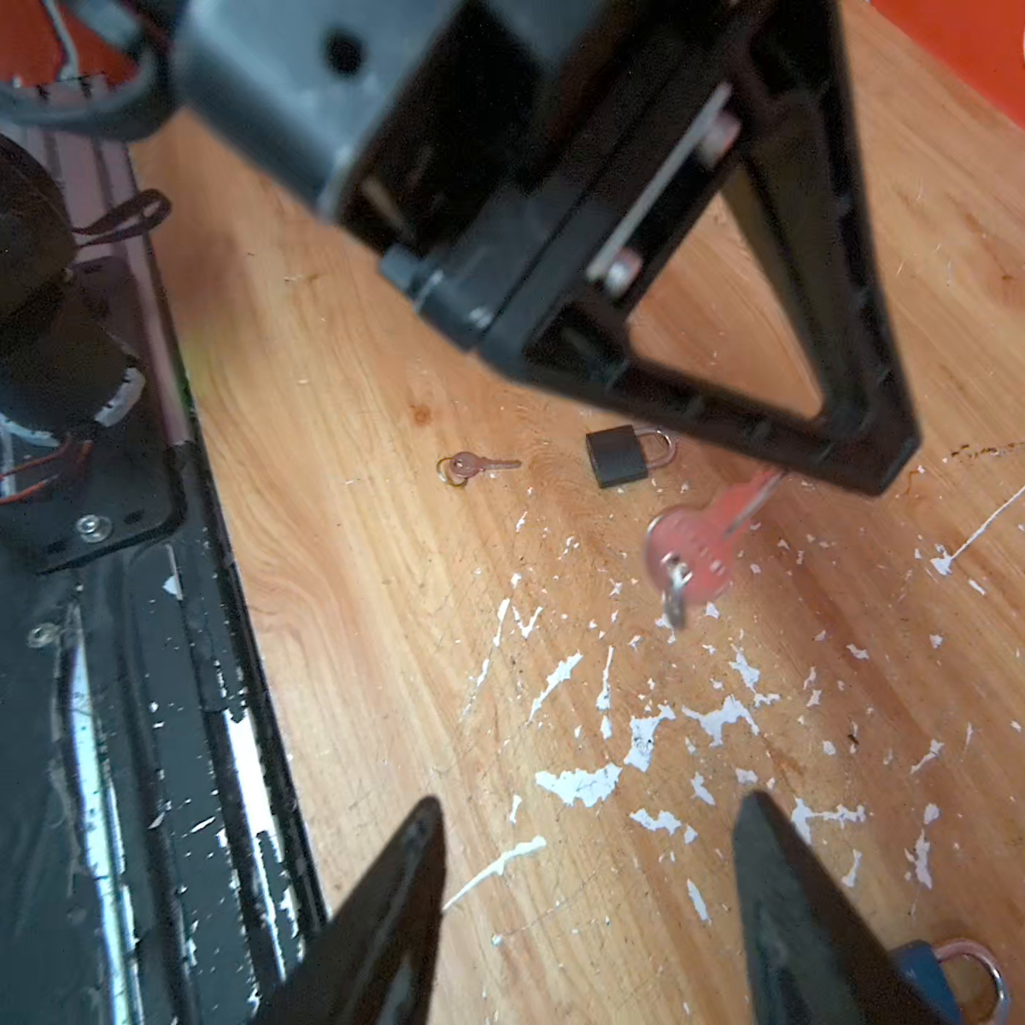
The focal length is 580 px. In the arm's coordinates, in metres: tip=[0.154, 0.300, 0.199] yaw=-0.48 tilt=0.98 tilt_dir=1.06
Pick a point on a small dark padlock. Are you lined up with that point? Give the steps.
Small dark padlock: at (622, 464)
Where the gripper would land, going straight down: (571, 836)
Offset right in the picture: about 0.028 m
Offset up in the picture: about 0.174 m
Picture right, in the arm's axes = (cos(yaw), sin(yaw)) = (cos(-0.48), sin(-0.48)) = (0.887, -0.462)
Picture up, in the arm's axes = (-sin(yaw), cos(yaw)) = (0.462, 0.887)
Move = offset right * picture right + offset up * picture up = 0.028 * (0.887, -0.462) + 0.174 * (0.462, 0.887) = (0.105, 0.141) m
Goal = tip + move = (0.154, 0.300) + (0.105, 0.141) = (0.259, 0.441) m
Distance to move = sqrt(0.105^2 + 0.141^2) = 0.176 m
Lined up (within 0.02 m)? 0.176 >= 0.02, so no
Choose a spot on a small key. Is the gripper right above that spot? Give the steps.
Small key: at (456, 467)
Where the gripper would land, going straight down: (571, 836)
Offset right in the picture: about -0.067 m
Offset up in the picture: about 0.175 m
Picture right, in the arm's axes = (cos(yaw), sin(yaw)) = (cos(-0.48), sin(-0.48)) = (0.887, -0.462)
Picture up, in the arm's axes = (-sin(yaw), cos(yaw)) = (0.462, 0.887)
Move = offset right * picture right + offset up * picture up = -0.067 * (0.887, -0.462) + 0.175 * (0.462, 0.887) = (0.021, 0.186) m
Goal = tip + move = (0.154, 0.300) + (0.021, 0.186) = (0.175, 0.486) m
Distance to move = sqrt(0.021^2 + 0.186^2) = 0.187 m
Lined up (within 0.02 m)? 0.187 >= 0.02, so no
